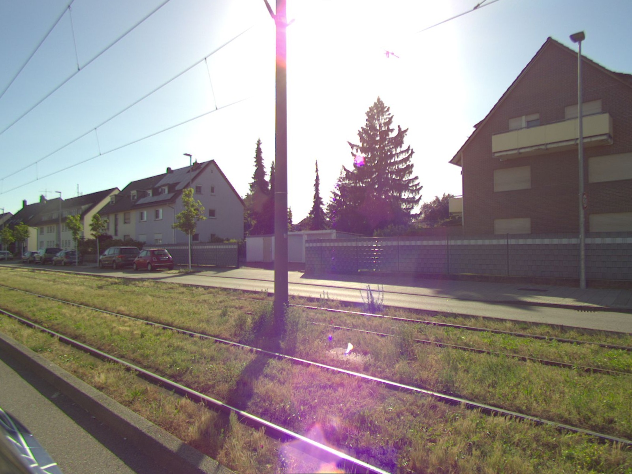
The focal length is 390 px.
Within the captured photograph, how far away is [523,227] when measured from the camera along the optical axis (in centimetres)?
2095

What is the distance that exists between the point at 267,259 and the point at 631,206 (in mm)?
23307

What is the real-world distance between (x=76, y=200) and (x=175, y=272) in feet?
206

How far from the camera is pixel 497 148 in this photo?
812 inches

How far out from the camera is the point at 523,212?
20864mm

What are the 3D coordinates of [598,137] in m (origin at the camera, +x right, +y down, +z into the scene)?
(12.88, -4.40, 17.51)

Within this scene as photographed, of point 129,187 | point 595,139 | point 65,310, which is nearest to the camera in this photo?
point 65,310

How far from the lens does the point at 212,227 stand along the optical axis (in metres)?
48.0

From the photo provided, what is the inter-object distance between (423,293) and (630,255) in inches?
276

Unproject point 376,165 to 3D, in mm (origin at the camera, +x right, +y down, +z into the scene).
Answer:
(7198, -8220, 46314)

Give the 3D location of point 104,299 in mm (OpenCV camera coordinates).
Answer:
(-6404, 1828, 12155)

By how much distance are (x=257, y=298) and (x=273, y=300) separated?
471 millimetres

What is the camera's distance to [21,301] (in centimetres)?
1189

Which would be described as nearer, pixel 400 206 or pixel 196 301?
pixel 196 301

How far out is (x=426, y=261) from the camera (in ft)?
58.7

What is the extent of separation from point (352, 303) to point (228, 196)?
40916mm

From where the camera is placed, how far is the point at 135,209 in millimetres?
49873

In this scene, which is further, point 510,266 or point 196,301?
point 510,266

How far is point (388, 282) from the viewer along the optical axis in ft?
58.0

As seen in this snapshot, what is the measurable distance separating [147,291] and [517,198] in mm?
18739

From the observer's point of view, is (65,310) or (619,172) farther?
(619,172)

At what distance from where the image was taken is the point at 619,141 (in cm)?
1793

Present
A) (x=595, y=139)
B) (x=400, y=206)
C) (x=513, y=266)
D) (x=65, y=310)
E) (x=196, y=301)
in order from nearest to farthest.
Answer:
(x=65, y=310) < (x=196, y=301) < (x=513, y=266) < (x=595, y=139) < (x=400, y=206)
